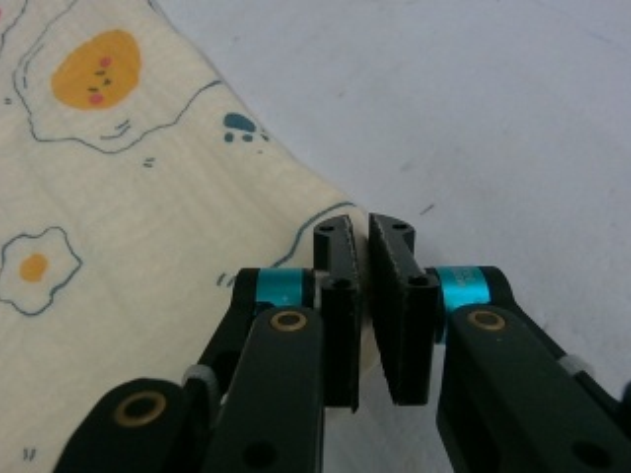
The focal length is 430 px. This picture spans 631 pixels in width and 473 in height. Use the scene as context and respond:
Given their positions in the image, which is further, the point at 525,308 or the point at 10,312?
the point at 10,312

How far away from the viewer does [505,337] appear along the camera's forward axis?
0.214ft

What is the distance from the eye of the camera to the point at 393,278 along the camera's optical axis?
0.081 m

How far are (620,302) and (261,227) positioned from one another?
95 millimetres

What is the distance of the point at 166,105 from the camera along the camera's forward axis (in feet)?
0.506

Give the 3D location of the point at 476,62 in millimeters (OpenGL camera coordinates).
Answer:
(51, 55, -135)

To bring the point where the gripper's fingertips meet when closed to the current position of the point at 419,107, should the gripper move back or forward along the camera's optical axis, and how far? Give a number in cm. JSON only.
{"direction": "forward", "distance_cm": 2.0}

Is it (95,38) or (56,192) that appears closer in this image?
(56,192)

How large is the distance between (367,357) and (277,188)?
6.2 cm

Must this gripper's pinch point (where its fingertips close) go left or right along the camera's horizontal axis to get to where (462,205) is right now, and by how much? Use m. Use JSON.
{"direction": "right", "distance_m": 0.032}

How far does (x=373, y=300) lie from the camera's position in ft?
0.310

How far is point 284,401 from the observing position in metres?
0.053

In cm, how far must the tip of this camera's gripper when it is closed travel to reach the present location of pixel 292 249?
1.6

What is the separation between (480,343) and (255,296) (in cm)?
4.2

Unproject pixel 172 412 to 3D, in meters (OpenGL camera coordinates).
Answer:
(-0.018, -0.022, -0.054)

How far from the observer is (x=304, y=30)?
154 mm

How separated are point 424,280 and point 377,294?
1.6cm

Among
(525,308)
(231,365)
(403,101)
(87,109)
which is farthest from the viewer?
(87,109)

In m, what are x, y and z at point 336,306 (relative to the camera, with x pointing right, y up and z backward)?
(0.004, -0.012, -0.076)

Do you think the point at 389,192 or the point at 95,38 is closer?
the point at 389,192

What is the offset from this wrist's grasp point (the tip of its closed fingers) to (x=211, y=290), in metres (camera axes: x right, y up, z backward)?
(-0.039, -0.009, -0.012)

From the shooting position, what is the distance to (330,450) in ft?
0.336

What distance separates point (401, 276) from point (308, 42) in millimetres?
107

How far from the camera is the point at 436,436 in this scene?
3.80 inches

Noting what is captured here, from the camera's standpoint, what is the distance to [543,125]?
0.122 metres

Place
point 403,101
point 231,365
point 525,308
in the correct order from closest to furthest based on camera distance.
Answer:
point 231,365 < point 525,308 < point 403,101

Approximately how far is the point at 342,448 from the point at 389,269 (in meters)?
0.048
